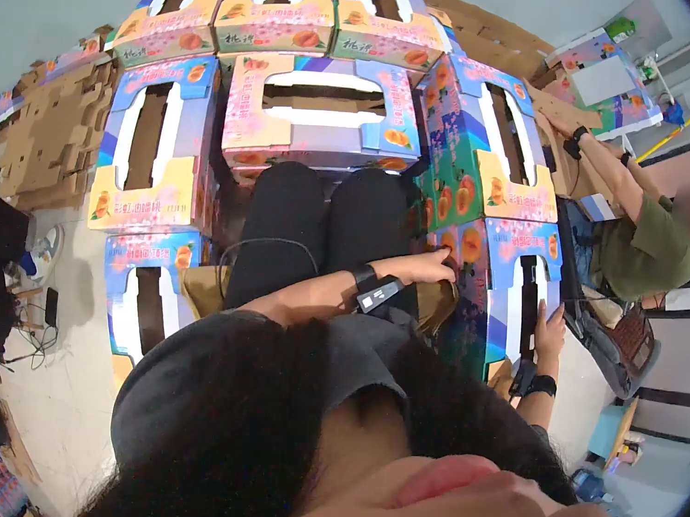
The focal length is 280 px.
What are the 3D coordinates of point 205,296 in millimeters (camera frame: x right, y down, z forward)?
(-250, 70, 464)

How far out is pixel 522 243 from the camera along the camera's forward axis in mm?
482

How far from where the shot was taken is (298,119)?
0.49 meters

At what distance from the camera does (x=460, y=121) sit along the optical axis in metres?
0.50

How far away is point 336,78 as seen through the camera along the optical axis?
518 mm

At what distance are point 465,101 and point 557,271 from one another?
0.42 m

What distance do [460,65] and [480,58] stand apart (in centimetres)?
83.9

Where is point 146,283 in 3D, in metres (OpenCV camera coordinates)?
(-0.418, 0.055, 0.491)

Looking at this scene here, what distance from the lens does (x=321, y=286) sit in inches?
16.20

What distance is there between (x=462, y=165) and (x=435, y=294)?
268mm

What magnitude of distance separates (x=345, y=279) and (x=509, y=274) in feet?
1.02

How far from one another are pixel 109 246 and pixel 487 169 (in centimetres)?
80.0

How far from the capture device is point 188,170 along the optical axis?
17.41 inches

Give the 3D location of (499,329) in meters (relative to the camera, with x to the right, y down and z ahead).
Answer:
(0.290, 0.133, 0.462)

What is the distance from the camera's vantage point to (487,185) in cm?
46.6

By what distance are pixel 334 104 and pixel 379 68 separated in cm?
14.0

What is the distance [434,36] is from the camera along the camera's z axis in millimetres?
486

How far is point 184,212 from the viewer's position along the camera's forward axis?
436 millimetres
